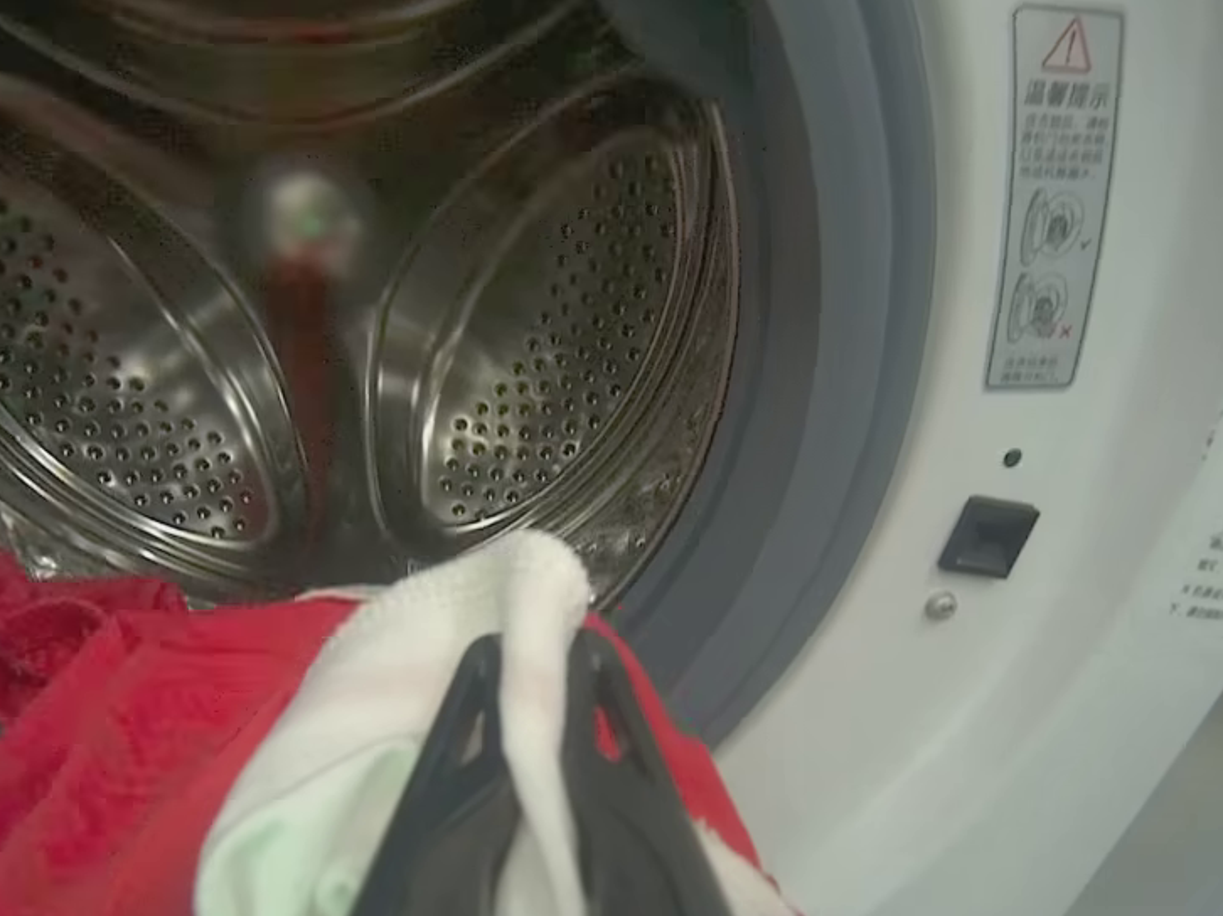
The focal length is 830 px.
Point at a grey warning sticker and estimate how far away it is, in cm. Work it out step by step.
Location: (1065, 90)
Edge pixels: (1042, 388), (1070, 8)
Size in pixels = sqrt((1070 - 1042)**2 + (388 - 8)**2) = 381 px
Physical size ~ 7.3 cm
Distance from the camera = focal length * physical size / size in pixels = 830 * 7.3 / 381 = 15.9 cm
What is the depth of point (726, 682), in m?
0.21
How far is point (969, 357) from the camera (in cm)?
17.6
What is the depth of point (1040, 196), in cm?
15.9
